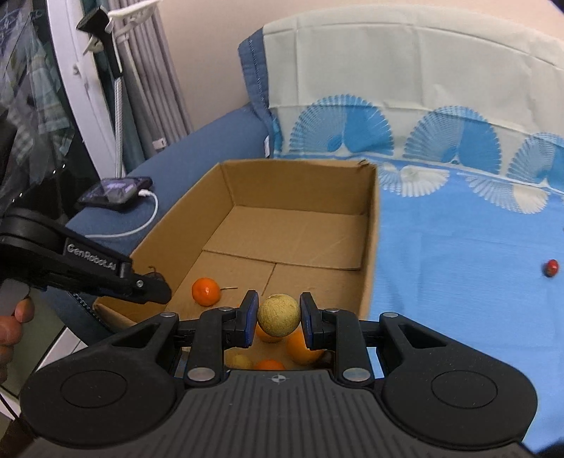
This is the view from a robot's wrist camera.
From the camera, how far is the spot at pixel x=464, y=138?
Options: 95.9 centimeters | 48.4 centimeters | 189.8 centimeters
48.4 centimeters
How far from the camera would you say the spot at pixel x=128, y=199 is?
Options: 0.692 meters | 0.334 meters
0.334 meters
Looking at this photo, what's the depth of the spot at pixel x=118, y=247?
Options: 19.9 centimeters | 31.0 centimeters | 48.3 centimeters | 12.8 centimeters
31.0 centimeters
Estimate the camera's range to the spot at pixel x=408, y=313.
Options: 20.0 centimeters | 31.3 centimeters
31.3 centimeters
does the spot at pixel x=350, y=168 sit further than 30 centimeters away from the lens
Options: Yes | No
Yes
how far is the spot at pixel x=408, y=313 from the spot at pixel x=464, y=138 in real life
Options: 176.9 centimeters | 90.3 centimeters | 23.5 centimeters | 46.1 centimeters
46.1 centimeters
